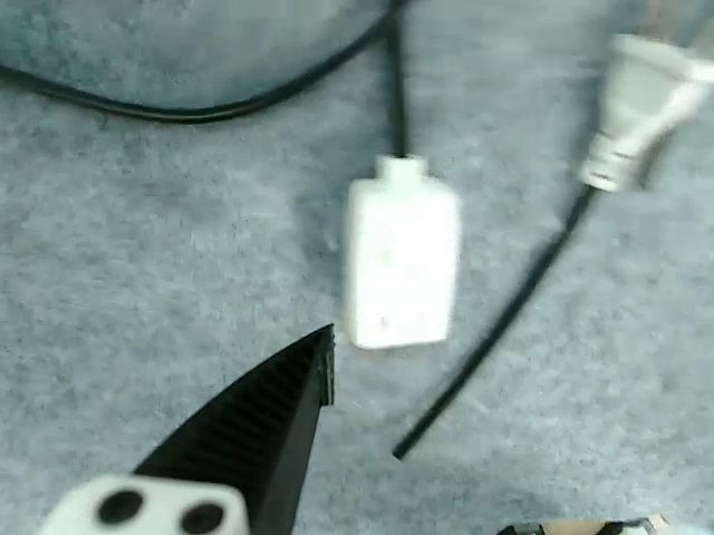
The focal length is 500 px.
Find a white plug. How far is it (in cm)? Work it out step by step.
Location: (403, 239)
Edge pixels: (402, 158), (402, 344)
Size in the image = 344 - 158 = 186 px
Real size ≈ 5.8 cm
Distance from the camera = focal length × real size / size in the image = 500 × 5.8 / 186 = 15.6 cm
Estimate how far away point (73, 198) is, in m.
0.143
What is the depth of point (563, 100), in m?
0.135
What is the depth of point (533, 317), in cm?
17.5
